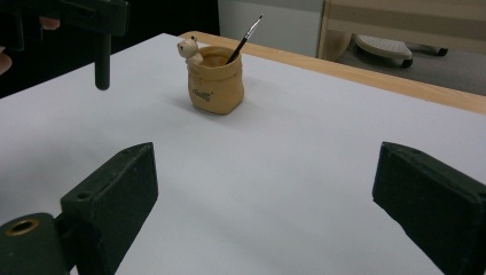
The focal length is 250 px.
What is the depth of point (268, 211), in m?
0.25
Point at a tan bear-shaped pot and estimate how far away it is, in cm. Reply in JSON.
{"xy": [214, 79], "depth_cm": 33.2}
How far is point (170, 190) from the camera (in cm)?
27.3
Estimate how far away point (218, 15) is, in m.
1.57
